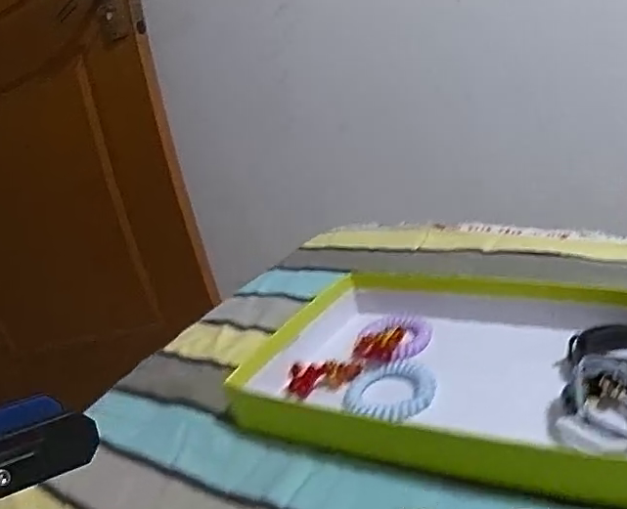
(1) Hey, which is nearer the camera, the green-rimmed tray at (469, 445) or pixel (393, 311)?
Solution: the green-rimmed tray at (469, 445)
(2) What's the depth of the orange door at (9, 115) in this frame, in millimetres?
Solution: ~1190 millimetres
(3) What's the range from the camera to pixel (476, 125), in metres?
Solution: ~1.363 metres
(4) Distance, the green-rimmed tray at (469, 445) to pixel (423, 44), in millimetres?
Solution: ~1213 millimetres
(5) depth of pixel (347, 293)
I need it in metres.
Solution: ~0.461 metres
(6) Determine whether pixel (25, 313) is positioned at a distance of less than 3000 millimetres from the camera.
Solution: yes
